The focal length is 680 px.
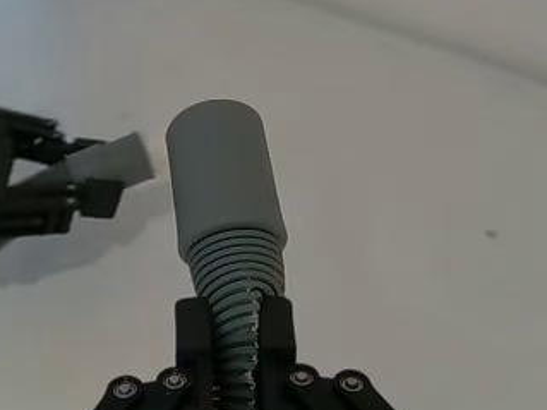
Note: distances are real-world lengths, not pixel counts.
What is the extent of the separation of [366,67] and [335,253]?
6.32 inches

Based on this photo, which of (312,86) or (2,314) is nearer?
(2,314)

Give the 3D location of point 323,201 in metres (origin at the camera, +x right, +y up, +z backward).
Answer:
(0.026, 0.002, -0.371)

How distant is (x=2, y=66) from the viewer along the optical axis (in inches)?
19.13

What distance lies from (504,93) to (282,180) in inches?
5.91

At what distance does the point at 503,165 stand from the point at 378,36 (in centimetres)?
14.7

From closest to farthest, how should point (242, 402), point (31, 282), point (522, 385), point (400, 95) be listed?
point (242, 402) < point (522, 385) < point (31, 282) < point (400, 95)

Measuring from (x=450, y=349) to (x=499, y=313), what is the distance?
0.101ft

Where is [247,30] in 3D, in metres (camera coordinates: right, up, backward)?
(-0.020, 0.127, -0.497)

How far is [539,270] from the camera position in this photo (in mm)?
330

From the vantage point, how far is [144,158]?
0.307 metres

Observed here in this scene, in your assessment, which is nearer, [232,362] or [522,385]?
[232,362]

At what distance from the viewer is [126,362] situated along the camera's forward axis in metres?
0.307

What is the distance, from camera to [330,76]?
45.1cm

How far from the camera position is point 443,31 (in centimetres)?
49.1

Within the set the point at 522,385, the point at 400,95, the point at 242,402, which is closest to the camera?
the point at 242,402

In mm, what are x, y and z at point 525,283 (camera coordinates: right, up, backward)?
(117, -37, -325)

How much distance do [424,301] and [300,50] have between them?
221mm

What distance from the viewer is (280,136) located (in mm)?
410

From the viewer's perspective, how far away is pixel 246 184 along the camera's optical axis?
0.592ft

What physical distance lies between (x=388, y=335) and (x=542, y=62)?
244 mm

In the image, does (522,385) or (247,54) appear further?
(247,54)

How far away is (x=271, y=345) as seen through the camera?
0.156m
